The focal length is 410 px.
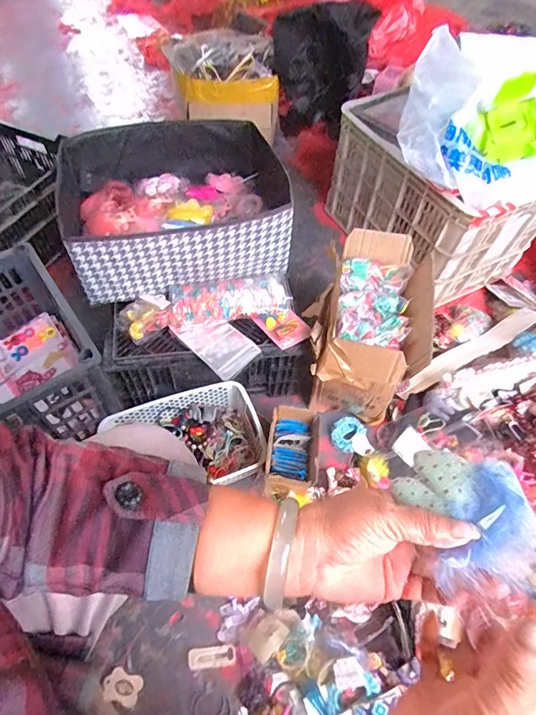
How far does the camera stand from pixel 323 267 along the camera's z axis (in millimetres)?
1205

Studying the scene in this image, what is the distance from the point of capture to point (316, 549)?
0.276 meters

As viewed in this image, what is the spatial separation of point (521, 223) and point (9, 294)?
3.775 ft

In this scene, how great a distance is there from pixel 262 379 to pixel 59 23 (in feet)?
7.730

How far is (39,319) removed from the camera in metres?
0.898

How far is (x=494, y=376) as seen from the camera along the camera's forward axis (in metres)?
0.889

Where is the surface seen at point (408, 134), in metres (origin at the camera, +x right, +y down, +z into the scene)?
(0.290, -0.463, 0.882)

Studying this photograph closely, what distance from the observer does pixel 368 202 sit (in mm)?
1133

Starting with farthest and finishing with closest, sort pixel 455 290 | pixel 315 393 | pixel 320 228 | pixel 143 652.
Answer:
pixel 320 228, pixel 455 290, pixel 315 393, pixel 143 652

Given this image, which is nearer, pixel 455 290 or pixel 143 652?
pixel 143 652

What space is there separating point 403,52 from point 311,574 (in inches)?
62.94

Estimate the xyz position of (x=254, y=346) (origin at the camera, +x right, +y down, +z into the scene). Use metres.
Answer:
(-0.026, -0.019, 0.773)

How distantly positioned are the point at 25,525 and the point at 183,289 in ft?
2.027

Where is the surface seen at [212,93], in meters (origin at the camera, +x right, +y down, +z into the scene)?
(-0.164, -0.762, 1.205)

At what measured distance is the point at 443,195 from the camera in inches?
35.54

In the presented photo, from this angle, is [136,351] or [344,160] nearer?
[136,351]

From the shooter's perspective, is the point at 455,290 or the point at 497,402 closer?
the point at 497,402

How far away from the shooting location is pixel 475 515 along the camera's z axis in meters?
0.278

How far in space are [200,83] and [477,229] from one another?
2.823 ft

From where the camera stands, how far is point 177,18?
2.061 meters

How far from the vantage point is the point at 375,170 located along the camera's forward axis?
1.052 meters

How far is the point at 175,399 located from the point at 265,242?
1.168 feet

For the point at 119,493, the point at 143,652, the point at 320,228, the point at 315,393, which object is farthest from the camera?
the point at 320,228
